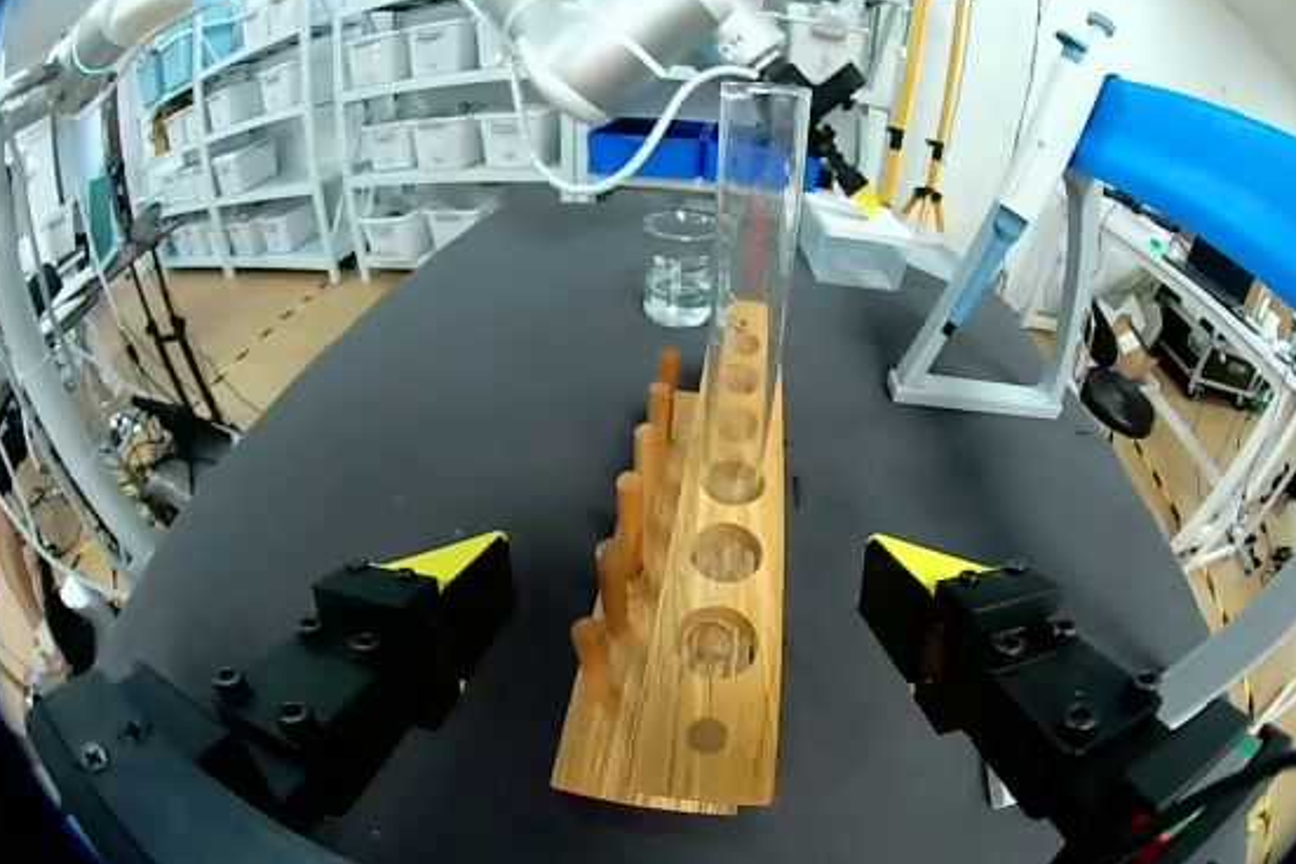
**Question:** For my lab report, what is the width of the test tube, in centimetres? Leave out the unit.
**Answer:** 1.8

**Question:** Please identify which of the small white box at pixel (449, 142) and the test tube is nearest the camera.
**Answer:** test tube

